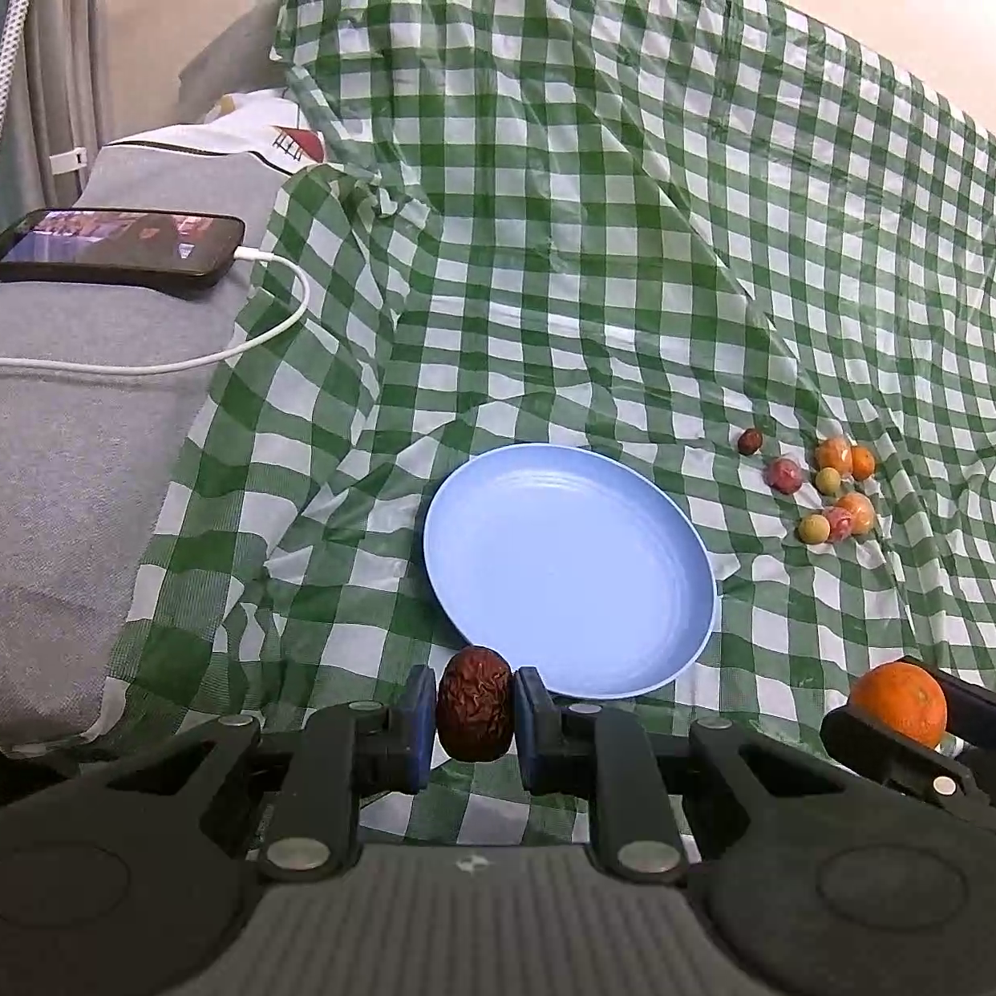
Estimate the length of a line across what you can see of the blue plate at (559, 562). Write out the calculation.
Physical span ≈ 19.7 cm
Edge pixels: (439, 489), (703, 647)
Span in the image = √((703 - 439)² + (647 - 489)²) = 308 px
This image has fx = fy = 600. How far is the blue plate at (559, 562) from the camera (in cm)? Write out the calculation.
Depth = focal length · physical span / span in the image = 600 · 19.7 / 308 = 38.4 cm
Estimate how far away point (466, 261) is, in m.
0.597
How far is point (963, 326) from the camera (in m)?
0.588
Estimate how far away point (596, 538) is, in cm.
40.9
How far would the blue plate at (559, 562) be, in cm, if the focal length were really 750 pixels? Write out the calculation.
Depth = focal length · physical span / span in the image = 750 · 19.7 / 308 = 48.0 cm
